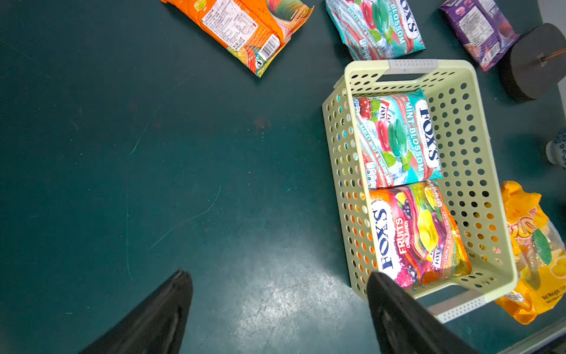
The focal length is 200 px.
Relative to the gripper, the orange packet at (x=252, y=26) is on the left.
From the hand camera's perspective, the orange packet at (x=252, y=26) is offset from the gripper centerline by 0.131m up.
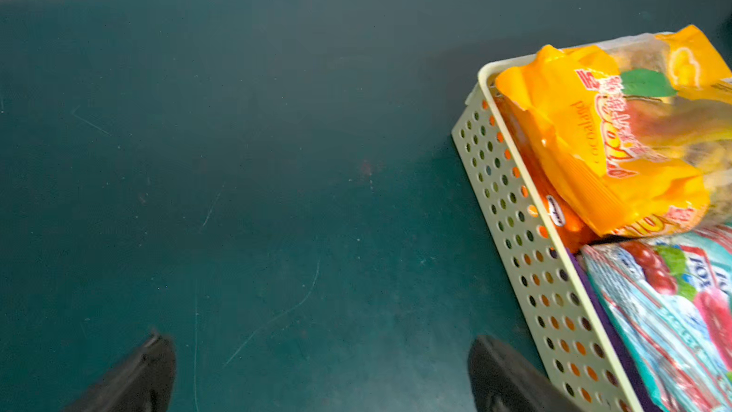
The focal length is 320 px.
Relative to the gripper, the yellow-orange candy bag at (x=652, y=135) is on the right.
From the hand camera's perspective, the yellow-orange candy bag at (x=652, y=135) is offset from the gripper centerline by 0.018m up.
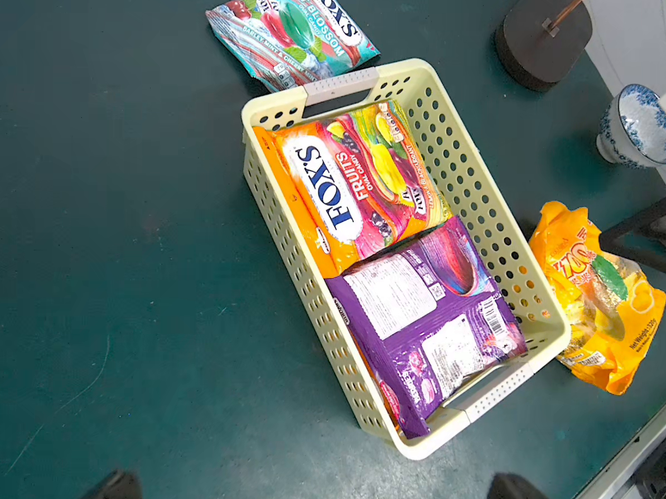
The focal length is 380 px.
Relative to the gripper, the yellow bag at (x=608, y=299) is on the right.
